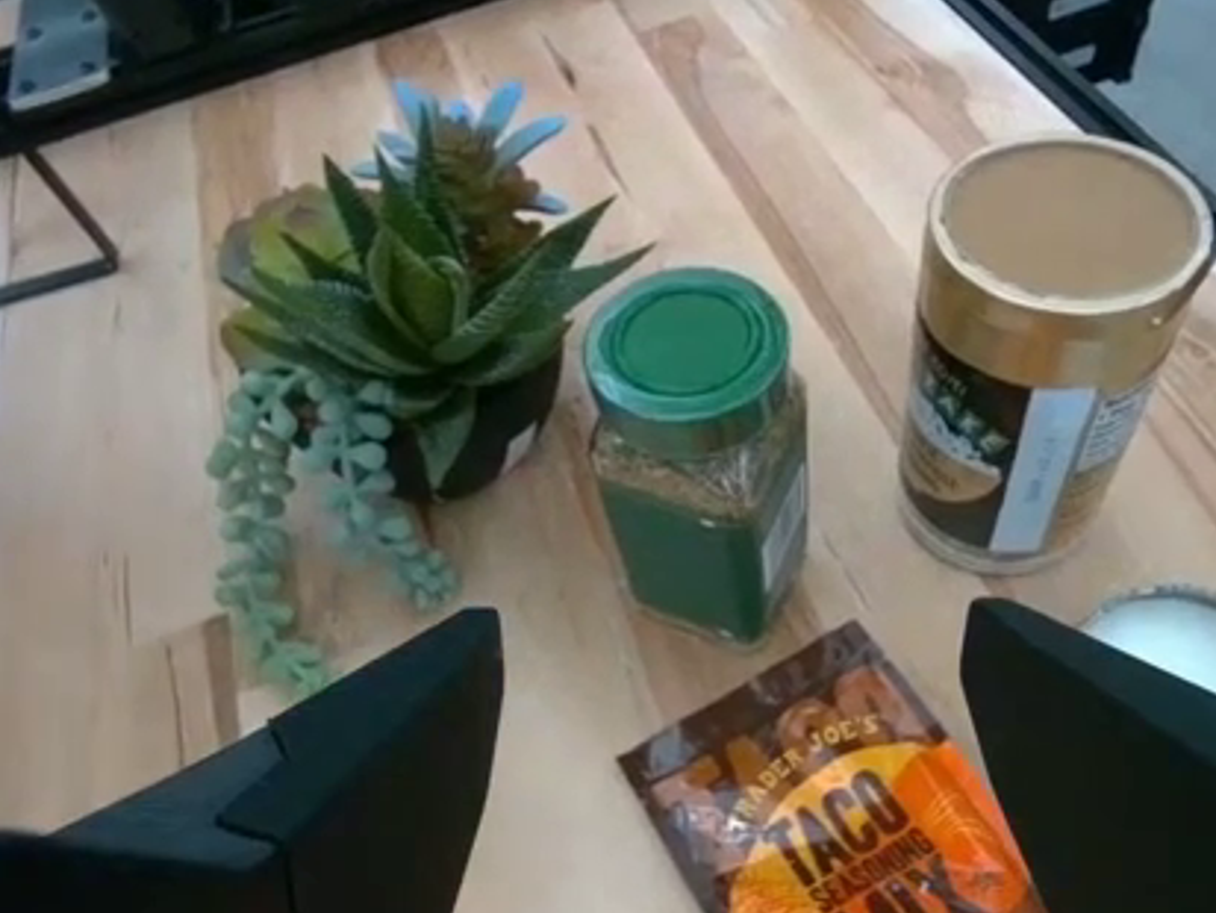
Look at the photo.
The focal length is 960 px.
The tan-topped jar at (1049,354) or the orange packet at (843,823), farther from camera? I think the orange packet.
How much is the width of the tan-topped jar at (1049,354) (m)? 0.052 metres or so.
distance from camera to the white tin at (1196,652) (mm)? That's 229 millimetres.
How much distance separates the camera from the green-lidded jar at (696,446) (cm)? It's about 20.6 centimetres away.
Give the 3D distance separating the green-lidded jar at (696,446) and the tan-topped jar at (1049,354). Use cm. Close to 7.7 centimetres.
